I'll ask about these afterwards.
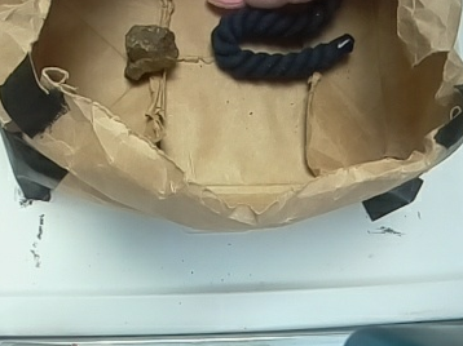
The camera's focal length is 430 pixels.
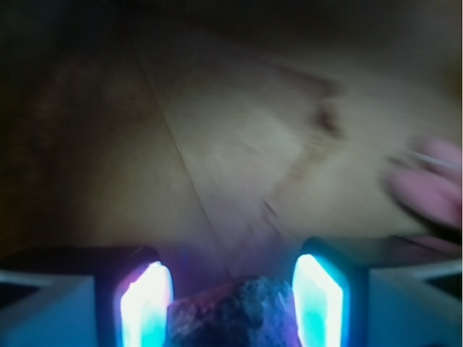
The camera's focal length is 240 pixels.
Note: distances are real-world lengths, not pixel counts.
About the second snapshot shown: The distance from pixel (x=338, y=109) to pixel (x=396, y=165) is 32 mm.
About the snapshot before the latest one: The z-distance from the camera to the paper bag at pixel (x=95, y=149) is 169 mm.
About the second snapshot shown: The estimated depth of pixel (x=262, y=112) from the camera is 98 mm.
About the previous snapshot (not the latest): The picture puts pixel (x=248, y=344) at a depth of 273 mm.
